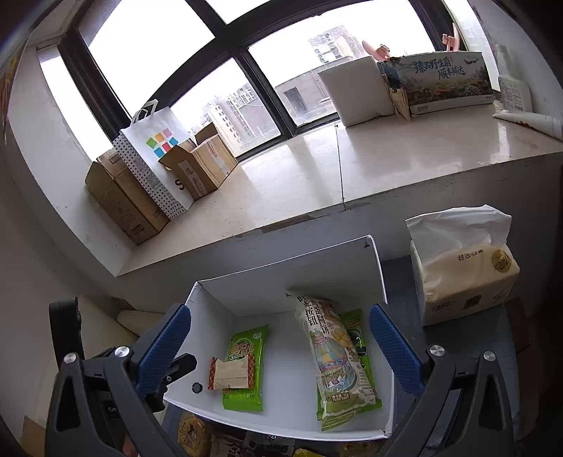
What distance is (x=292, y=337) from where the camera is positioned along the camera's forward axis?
31.3 cm

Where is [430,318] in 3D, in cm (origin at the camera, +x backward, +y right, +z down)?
(-20.2, 18.4, 9.1)

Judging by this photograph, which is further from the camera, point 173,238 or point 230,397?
point 173,238

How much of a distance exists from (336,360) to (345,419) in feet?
0.226

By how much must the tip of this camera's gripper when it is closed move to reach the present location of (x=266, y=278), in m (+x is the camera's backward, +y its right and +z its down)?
(-0.174, -0.017, 0.014)

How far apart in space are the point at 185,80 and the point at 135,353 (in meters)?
0.958

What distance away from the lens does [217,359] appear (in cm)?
31.5

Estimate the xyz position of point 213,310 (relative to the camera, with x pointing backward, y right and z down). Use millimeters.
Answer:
(-362, -115, 120)

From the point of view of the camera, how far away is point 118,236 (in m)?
0.764

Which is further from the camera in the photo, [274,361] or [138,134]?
[138,134]

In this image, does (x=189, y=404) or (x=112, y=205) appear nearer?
(x=189, y=404)

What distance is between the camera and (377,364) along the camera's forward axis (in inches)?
8.46

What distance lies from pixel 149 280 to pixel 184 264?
25.1cm

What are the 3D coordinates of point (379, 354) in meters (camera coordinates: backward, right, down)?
(-0.223, 0.127, 0.140)

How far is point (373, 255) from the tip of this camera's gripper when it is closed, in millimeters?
159

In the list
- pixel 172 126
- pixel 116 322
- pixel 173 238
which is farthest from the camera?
pixel 116 322

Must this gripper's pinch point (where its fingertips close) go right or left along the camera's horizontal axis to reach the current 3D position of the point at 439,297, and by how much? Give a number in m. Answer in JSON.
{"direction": "right", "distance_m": 0.168}

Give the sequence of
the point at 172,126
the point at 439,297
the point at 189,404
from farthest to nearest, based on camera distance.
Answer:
the point at 172,126 > the point at 189,404 > the point at 439,297

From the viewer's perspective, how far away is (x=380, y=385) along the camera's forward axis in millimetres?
194

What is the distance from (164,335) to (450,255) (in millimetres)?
265

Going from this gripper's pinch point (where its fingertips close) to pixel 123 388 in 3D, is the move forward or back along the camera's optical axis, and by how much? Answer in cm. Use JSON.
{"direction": "back", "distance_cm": 8.6}

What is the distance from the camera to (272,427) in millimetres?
211

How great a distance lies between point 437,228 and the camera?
0.182 m

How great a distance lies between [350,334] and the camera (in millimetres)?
255

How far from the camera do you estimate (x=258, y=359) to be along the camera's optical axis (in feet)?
0.975

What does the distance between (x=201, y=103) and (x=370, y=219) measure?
0.835m

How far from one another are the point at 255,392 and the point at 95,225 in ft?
2.932
